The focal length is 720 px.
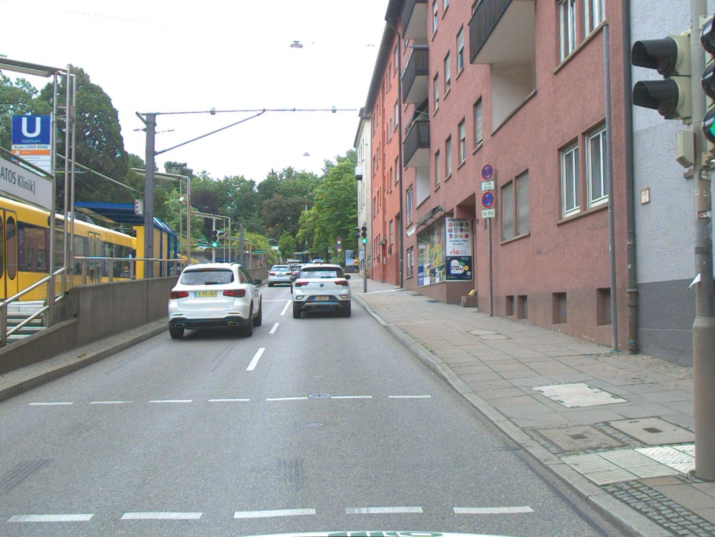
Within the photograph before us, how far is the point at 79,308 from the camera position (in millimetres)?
13059

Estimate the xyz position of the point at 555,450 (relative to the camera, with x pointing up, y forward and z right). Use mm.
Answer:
(-1472, 6173, 1685)

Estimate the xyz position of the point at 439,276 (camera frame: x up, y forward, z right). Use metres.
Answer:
(-0.28, 26.80, 3.03)

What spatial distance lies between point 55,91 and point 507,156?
1009 centimetres

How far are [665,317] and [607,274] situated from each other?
1.94 m

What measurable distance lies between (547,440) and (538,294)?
29.4 feet

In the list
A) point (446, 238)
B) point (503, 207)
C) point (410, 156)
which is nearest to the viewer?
point (503, 207)

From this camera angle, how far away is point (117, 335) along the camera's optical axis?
1544 centimetres

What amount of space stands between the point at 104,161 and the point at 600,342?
70580 mm

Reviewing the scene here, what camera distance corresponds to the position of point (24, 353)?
34.2 feet

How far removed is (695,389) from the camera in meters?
7.93

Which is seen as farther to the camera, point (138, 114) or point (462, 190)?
point (462, 190)

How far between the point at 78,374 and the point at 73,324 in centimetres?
174

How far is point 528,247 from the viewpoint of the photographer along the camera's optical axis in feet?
51.7

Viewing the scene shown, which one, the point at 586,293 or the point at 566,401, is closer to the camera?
the point at 566,401

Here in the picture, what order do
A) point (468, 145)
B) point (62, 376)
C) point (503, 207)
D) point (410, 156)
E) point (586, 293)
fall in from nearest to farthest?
point (62, 376) < point (586, 293) < point (503, 207) < point (468, 145) < point (410, 156)

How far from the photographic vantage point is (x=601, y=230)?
11739 mm

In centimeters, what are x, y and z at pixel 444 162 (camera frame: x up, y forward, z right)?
(358, 2559, 309)

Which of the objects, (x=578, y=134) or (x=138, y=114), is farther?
(x=138, y=114)

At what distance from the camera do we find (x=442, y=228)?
26024mm

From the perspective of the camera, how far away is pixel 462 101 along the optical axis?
74.4 ft

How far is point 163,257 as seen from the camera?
21.6 meters

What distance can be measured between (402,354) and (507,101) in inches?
336
